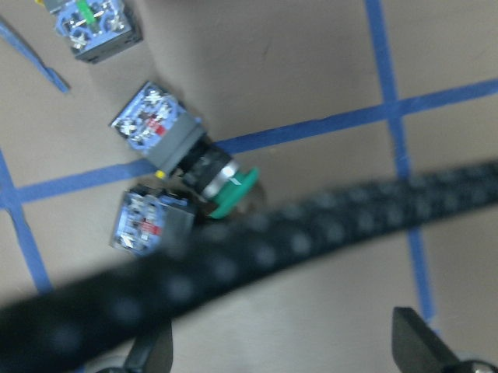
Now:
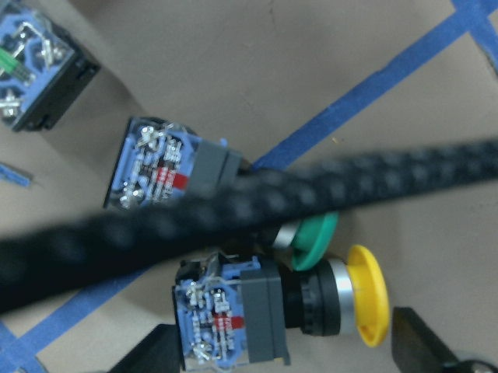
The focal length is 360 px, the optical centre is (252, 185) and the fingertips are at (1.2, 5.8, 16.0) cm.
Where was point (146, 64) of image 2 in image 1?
[172, 50]
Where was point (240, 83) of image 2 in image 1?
[226, 88]
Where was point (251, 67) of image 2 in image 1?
[237, 82]
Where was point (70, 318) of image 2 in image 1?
[54, 189]
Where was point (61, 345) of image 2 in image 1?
[41, 204]
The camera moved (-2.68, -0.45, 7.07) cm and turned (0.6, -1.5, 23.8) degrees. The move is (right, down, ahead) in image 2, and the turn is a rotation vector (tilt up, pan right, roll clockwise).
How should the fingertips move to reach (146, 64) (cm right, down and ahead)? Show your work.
In image 1: (172, 50)
Lens distortion: small
Corrected for the turn = (172, 50) rotated by (-0.6, 1.5, -23.8) degrees = (136, 96)
Parallax in y = 96 - 64 = 32 px
Pixels from centre = 96 - 185 = -89 px
Depth = (focal length * move down - pixels from centre * move ahead) / parallax = (360 * (-0.45) - (-89) * 7.07) / 32 = (-162 - (-629.23)) / 32 = 467.23 / 32 = 14.6 cm
Right of the camera = (x - centre x) * depth / focal length = (146 - 252) * 14.6 / 360 = -4.3 cm
Down from the camera = (y - centre y) * depth / focal length = (64 - 185) * 14.6 / 360 = -4.9 cm
From the fingertips = (right, down, depth) - fingertips = (-4.3, -4.9, 14.6) - (1.2, 5.8, 16.0) = (-5.5, -10.7, -1.4) cm
Would closing now pinch that exact spot? no
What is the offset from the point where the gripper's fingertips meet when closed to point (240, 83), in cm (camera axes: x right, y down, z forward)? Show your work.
In image 1: (226, 88)
Lens distortion: small
Corrected for the turn = (226, 88) rotated by (-0.6, 1.5, -23.8) degrees = (199, 109)
Parallax in x = 199 - 240 = -41 px
Pixels from centre = 199 - 252 = -53 px
Depth = (focal length * move right - pixels from centre * move ahead) / parallax = (360 * (-2.68) - (-53) * 7.07) / (-41) = (-964.8 - (-374.71)) / (-41) = -590.09 / (-41) = 14.4 cm
Right of the camera = (x - centre x) * depth / focal length = (240 - 252) * 14.4 / 360 = -0.5 cm
Down from the camera = (y - centre y) * depth / focal length = (83 - 185) * 14.4 / 360 = -4.1 cm
From the fingertips = (right, down, depth) - fingertips = (-0.5, -4.1, 14.4) - (1.2, 5.8, 16.0) = (-1.7, -9.9, -1.6) cm
Would closing now pinch that exact spot? no
